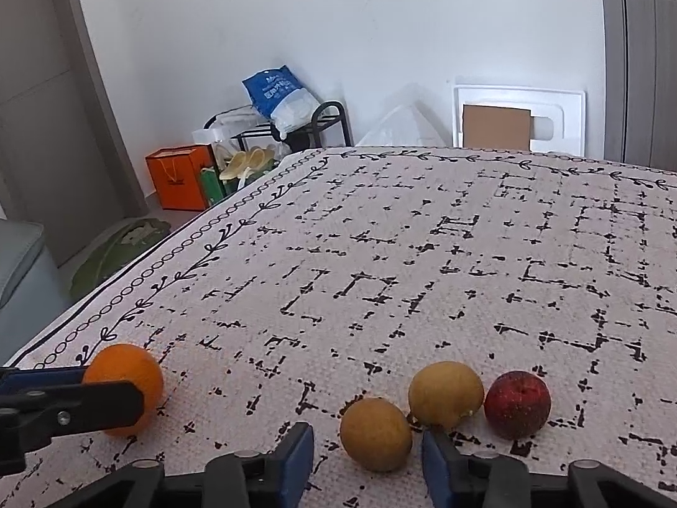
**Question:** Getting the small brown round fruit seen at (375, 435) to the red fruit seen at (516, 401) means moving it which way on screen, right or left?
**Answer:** right

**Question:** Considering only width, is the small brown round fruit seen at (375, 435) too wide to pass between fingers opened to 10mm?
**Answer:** yep

